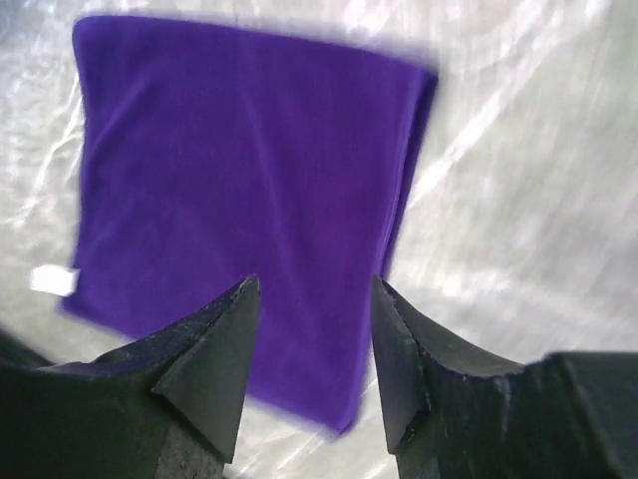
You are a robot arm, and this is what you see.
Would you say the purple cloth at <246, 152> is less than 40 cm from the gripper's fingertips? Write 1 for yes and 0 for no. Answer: 1
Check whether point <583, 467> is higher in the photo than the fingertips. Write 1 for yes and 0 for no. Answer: 0
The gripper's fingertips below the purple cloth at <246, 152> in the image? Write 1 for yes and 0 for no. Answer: 1
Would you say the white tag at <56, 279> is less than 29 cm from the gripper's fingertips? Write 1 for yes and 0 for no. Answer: 0
